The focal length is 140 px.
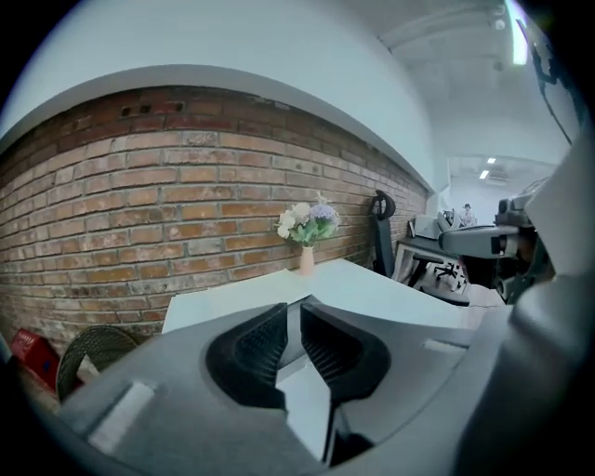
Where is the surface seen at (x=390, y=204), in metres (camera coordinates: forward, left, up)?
(0.638, -0.486, 0.163)

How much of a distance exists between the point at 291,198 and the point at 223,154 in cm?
28.9

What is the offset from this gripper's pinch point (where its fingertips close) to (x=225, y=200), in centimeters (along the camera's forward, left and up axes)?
(31.0, 24.0, 17.1)

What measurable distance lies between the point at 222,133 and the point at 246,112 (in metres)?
0.12

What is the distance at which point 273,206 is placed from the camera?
1.681 feet

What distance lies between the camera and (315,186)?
592 mm

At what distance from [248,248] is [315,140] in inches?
21.06

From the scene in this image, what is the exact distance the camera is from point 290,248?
0.59 m

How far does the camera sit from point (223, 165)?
0.39 metres

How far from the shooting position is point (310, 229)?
512mm

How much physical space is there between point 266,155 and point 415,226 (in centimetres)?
183.3

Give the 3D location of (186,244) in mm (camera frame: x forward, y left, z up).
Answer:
(378, 351, -24)

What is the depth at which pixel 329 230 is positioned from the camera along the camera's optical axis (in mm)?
495

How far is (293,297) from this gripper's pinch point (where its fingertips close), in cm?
23.8

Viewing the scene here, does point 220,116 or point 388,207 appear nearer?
point 220,116

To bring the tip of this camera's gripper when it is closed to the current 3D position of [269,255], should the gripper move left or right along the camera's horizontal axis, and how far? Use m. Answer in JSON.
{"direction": "left", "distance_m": 0.117}

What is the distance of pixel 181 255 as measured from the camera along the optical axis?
0.38m

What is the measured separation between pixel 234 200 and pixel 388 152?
3.116 ft

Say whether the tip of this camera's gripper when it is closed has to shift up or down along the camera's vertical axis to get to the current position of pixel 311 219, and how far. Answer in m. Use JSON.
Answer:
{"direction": "up", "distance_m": 0.113}

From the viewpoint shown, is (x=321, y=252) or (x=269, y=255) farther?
(x=321, y=252)

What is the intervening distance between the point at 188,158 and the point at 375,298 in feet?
2.47

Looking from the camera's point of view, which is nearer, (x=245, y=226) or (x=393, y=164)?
(x=245, y=226)

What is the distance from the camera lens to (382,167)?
0.86 meters

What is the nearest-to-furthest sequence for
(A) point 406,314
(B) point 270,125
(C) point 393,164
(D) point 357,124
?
1. (A) point 406,314
2. (B) point 270,125
3. (D) point 357,124
4. (C) point 393,164

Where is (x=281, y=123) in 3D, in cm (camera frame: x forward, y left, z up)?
(45.1, 6.0, 43.6)

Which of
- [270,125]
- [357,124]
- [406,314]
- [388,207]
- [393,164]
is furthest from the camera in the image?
[393,164]

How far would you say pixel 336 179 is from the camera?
647 millimetres
